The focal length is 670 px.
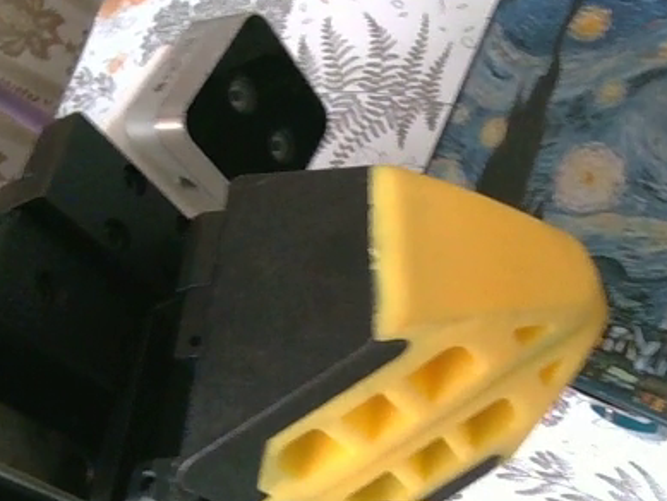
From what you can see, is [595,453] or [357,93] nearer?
[595,453]

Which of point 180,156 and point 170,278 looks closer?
point 170,278

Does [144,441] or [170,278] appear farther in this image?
[170,278]

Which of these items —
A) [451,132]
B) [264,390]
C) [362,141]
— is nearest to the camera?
[264,390]

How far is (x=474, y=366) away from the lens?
10.2 centimetres

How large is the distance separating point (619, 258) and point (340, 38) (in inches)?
10.19

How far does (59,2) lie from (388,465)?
0.67 m

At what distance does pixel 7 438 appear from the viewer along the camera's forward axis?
103 mm

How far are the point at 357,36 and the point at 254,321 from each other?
0.32 meters

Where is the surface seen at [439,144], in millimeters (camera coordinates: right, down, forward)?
(39, -38, 245)

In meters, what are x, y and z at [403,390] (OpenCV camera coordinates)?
(0.011, 0.021, 0.099)

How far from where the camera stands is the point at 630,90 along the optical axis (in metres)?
0.20

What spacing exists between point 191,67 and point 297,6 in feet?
0.97

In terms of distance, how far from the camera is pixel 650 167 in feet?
0.64

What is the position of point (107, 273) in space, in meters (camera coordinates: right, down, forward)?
(-0.041, 0.004, 0.124)

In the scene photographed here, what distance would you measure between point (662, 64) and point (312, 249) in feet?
0.50

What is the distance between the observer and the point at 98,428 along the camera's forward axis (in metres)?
0.12

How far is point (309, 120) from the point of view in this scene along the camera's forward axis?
0.19m

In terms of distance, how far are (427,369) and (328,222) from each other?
0.093 ft

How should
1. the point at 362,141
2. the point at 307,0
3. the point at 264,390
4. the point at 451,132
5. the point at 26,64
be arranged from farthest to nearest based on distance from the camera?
the point at 26,64
the point at 307,0
the point at 362,141
the point at 451,132
the point at 264,390

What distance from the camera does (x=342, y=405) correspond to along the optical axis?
0.10 m

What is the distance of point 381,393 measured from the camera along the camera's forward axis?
102mm

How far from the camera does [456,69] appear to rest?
34.4 cm
